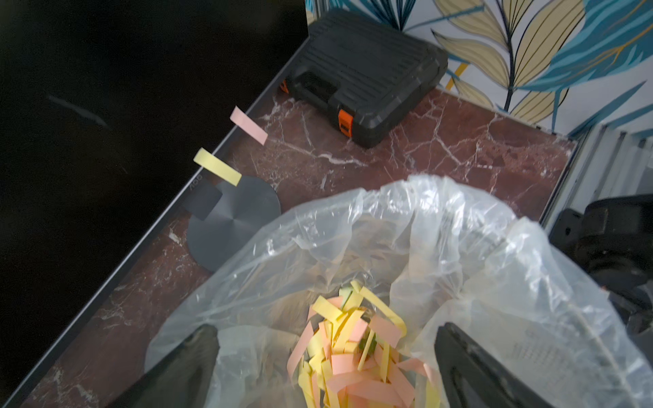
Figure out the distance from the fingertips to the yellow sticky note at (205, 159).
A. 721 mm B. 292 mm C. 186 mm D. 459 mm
B. 292 mm

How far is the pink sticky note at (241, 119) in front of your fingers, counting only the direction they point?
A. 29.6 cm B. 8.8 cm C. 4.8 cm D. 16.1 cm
A. 29.6 cm

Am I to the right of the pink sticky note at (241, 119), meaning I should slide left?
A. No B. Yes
B. Yes

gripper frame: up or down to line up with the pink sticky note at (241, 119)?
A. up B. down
A. up

